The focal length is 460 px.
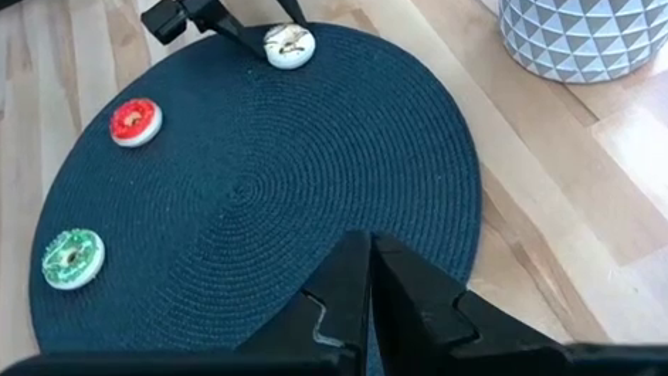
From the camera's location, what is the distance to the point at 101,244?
37.7 cm

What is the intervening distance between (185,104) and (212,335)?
8.78 inches

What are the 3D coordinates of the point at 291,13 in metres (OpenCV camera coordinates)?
(-0.040, -0.162, 0.424)

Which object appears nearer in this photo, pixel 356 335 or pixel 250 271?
pixel 356 335

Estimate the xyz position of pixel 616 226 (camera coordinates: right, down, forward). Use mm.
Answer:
(185, 25, 301)

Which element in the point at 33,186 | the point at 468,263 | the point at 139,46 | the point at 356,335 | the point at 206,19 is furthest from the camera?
the point at 139,46

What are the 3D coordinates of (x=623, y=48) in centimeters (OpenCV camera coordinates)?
(20.0, -9.6, 31.6)

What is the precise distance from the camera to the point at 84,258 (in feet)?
1.194

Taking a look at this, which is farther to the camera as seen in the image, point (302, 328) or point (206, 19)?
point (206, 19)

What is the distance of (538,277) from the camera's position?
29.8cm

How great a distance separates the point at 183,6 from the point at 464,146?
0.870 feet

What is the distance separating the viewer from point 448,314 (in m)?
0.067

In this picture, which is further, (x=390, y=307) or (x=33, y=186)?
(x=33, y=186)

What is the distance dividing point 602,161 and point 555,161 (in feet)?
0.100

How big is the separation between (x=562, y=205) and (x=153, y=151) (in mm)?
342

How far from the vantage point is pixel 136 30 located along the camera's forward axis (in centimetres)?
51.8

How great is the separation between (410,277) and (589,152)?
304 mm

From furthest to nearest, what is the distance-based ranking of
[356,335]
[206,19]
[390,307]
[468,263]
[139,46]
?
[139,46] > [206,19] > [468,263] > [390,307] > [356,335]

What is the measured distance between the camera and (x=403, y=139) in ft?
1.202

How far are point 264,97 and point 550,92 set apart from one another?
242 mm

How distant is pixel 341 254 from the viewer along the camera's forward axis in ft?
0.299

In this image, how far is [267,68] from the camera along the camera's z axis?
437mm

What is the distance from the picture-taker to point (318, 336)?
61mm
